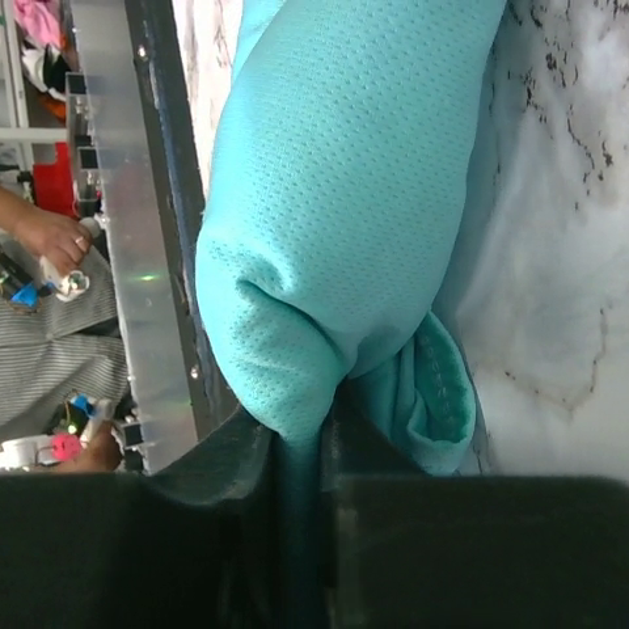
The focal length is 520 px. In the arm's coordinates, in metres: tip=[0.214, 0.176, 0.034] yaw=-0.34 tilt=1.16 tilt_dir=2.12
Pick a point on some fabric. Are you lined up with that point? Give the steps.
Fabric: at (346, 130)
Where the gripper would land, going straight down: (378, 369)
Gap right in the image: about 0.042 m, after correcting for the viewing angle (in raw pixels, the point is left of the landing spot)
Gap up in the image: about 0.066 m
Image right, in the arm's axes = (cos(yaw), sin(yaw)) = (cos(-0.34), sin(-0.34)) = (0.943, -0.333)
Image up, in the arm's axes = (-sin(yaw), cos(yaw)) = (0.333, 0.943)
Move = gap right * image right + gap up * image up = 0.042 * (0.943, -0.333) + 0.066 * (0.333, 0.943) = (0.062, 0.048) m
Goal = tip + move = (0.214, 0.176) + (0.062, 0.048) = (0.276, 0.224) m
Distance to move = sqrt(0.062^2 + 0.048^2) = 0.078 m
Lined up (within 0.02 m)? 0.078 >= 0.02, so no
